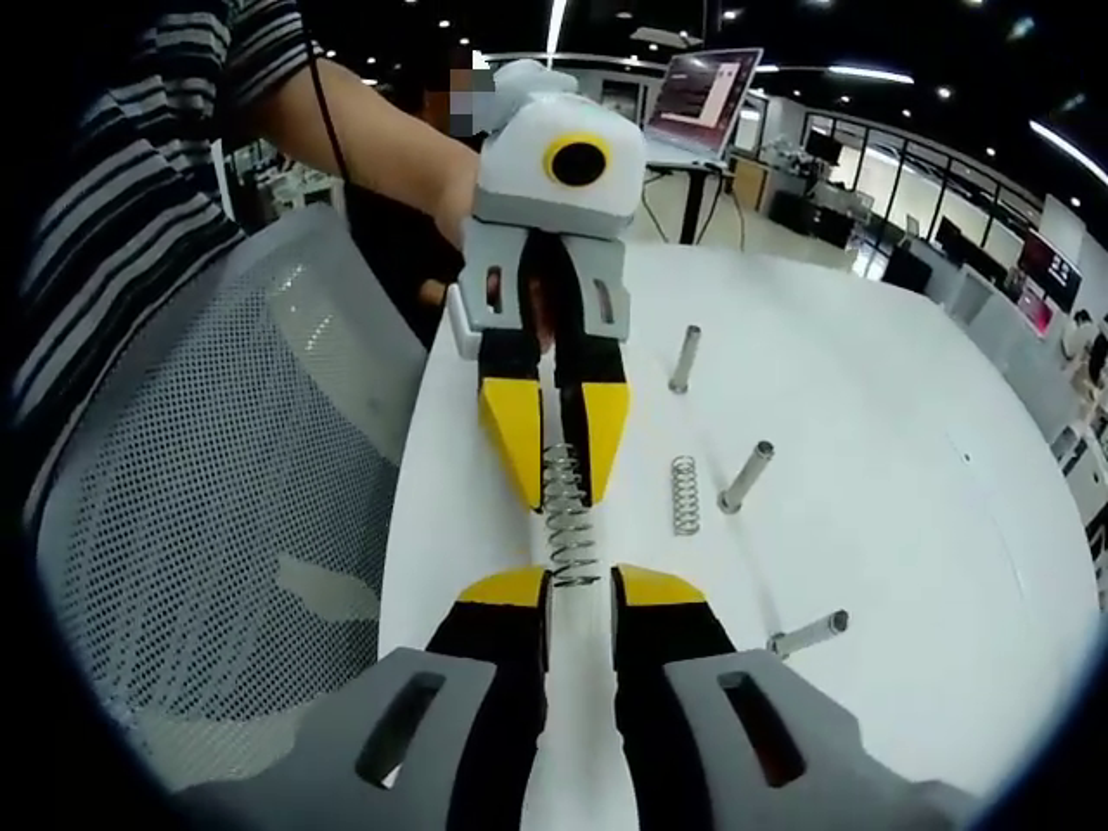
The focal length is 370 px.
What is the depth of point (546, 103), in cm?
10.6
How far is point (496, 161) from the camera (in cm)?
12.3
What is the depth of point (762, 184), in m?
3.396
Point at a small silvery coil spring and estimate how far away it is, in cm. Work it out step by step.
Pixel: (563, 497)
Edge pixels: (546, 517), (588, 513)
Size in pixels = sqrt((588 - 546)^2 + (517 - 513)^2) = 42 px
Actual size ≈ 1.5 cm
Depth = focal length * actual size / size in pixels = 370 * 1.5 / 42 = 13.2 cm
